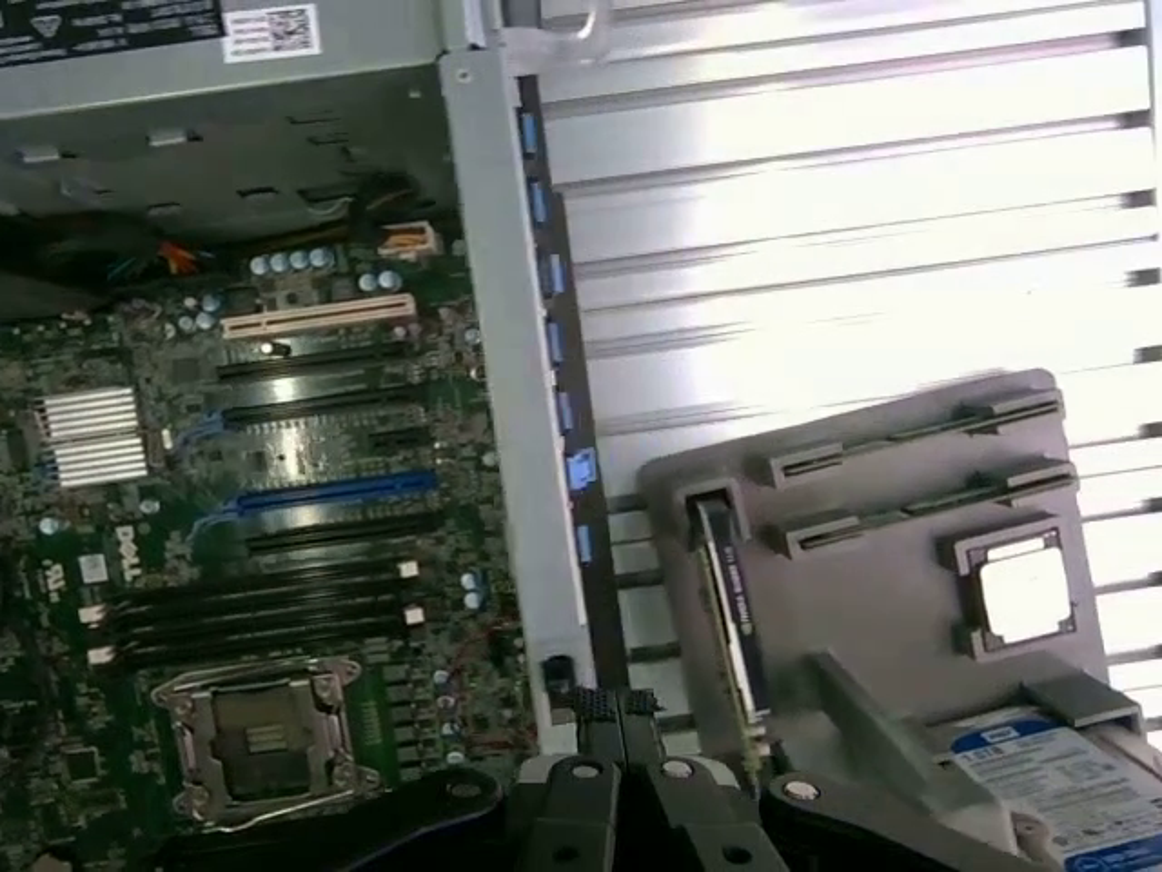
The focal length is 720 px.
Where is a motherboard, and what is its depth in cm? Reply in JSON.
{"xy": [260, 618], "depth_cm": 34.5}
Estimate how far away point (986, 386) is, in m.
0.36
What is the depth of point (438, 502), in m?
0.34
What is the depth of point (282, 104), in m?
0.20
